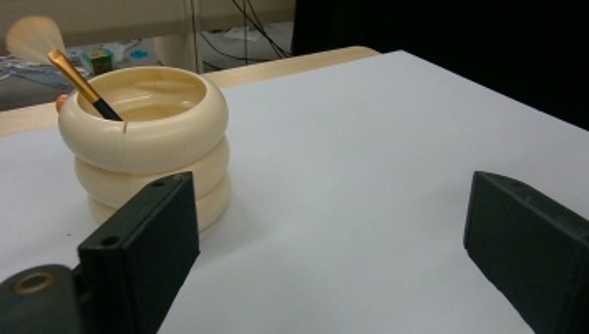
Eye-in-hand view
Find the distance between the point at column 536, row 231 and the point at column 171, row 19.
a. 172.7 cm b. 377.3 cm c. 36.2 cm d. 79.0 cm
a.
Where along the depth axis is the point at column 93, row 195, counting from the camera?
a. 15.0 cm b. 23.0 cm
b.
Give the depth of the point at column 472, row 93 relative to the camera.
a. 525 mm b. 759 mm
a.
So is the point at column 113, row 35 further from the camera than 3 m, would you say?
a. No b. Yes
a.
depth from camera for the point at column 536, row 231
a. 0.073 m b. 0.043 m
a.
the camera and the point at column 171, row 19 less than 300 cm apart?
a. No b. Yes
b.
